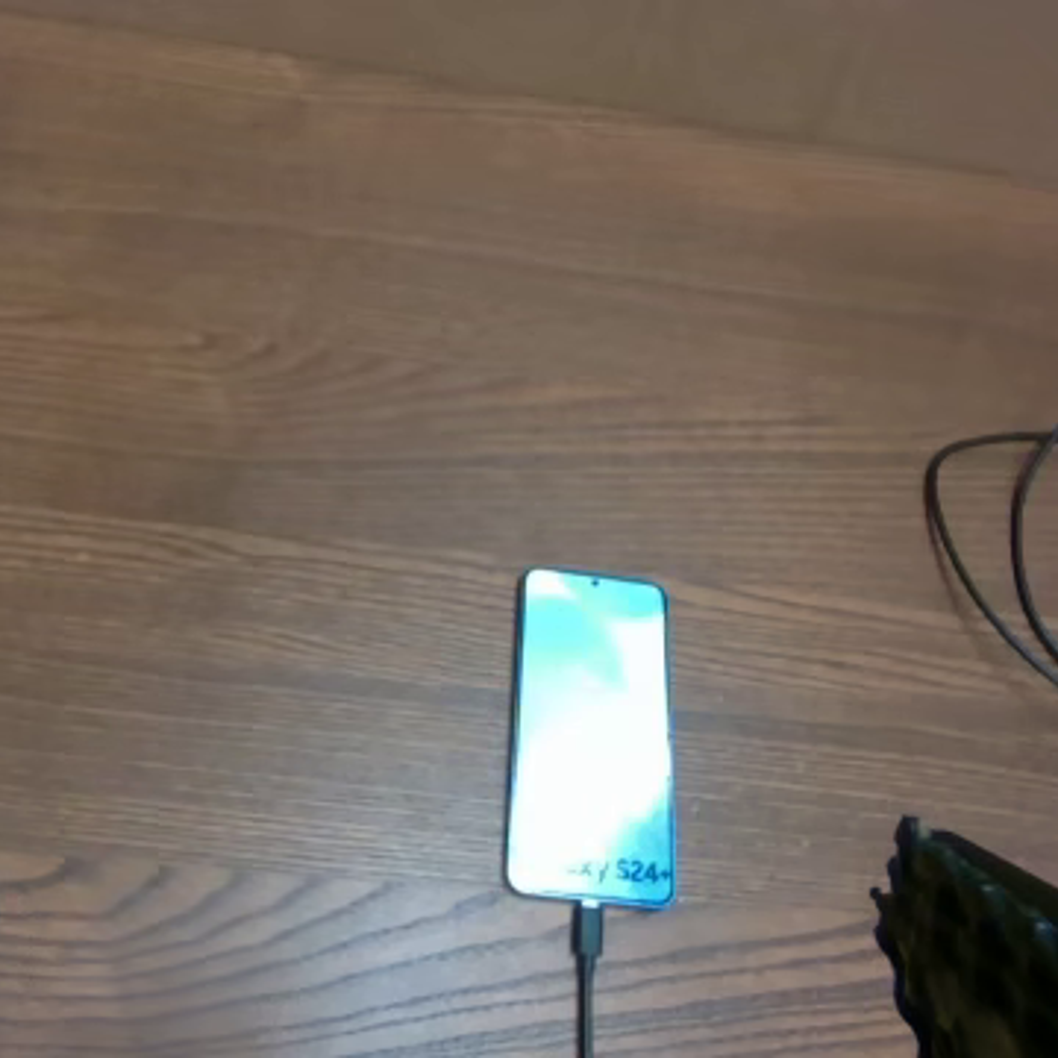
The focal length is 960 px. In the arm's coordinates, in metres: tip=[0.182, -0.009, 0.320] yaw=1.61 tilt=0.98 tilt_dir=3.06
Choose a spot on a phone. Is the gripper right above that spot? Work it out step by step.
Phone: at (595, 768)
Where the gripper would land: (295, 1012)
Offset right in the image ≈ 0.128 m
Offset up in the image ≈ 0.102 m
Image right, in the arm's axes = (cos(yaw), sin(yaw)) = (cos(1.61), sin(1.61)) = (-0.039, 0.999)
Image up, in the arm's axes = (-sin(yaw), cos(yaw)) = (-0.999, -0.039)
Move = offset right * image right + offset up * image up = 0.128 * (-0.039, 0.999) + 0.102 * (-0.999, -0.039) = (-0.107, 0.124) m
Target = tip + move = (0.182, -0.009) + (-0.107, 0.124) = (0.075, 0.115) m
Distance to move = sqrt((-0.107)^2 + 0.124^2) = 0.164 m
Lined up (within 0.02 m)? 0.164 >= 0.02, so no
